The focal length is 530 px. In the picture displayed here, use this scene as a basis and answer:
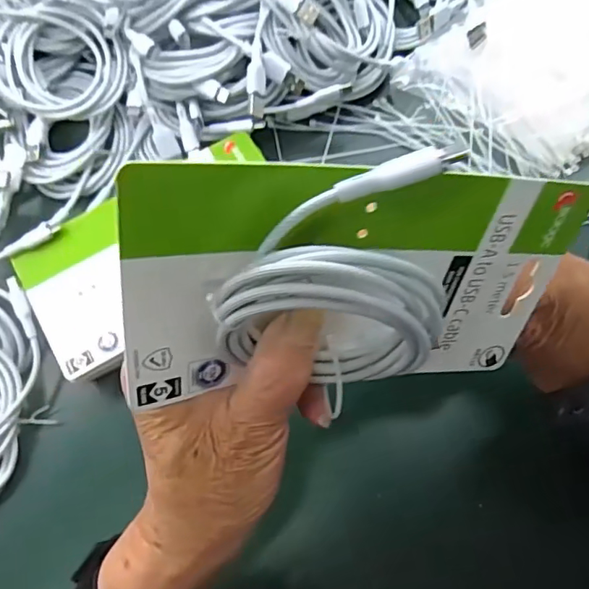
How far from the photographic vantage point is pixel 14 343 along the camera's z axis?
35.9cm

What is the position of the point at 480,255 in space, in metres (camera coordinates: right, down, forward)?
(0.075, -0.015, 0.215)

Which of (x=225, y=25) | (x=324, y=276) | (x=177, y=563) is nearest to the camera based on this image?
(x=324, y=276)

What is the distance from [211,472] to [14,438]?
203mm

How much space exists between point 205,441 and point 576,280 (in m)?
0.187

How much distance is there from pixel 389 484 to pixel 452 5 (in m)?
0.346

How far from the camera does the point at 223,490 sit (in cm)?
21.3

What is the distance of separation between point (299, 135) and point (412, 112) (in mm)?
85

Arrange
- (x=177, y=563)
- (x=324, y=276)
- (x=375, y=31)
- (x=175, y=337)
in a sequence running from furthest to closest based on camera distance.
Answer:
1. (x=375, y=31)
2. (x=177, y=563)
3. (x=175, y=337)
4. (x=324, y=276)

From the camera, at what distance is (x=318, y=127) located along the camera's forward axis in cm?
40.9

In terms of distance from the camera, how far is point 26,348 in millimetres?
360

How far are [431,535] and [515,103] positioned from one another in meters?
0.302

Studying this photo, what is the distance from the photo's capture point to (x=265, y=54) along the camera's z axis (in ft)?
1.200

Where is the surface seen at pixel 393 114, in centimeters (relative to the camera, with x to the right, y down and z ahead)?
(7.5, -13.3, 41.0)

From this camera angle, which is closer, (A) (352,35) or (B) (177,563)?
(B) (177,563)

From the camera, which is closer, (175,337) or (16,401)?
(175,337)

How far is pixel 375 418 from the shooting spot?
0.370 meters

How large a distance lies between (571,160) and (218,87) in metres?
0.246

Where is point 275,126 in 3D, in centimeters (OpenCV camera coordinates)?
(-1.4, -12.3, 40.8)

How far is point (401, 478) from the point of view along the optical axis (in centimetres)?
35.2

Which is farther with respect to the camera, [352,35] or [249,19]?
[352,35]

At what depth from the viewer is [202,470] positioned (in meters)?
0.211

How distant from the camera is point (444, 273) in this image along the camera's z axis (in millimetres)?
217
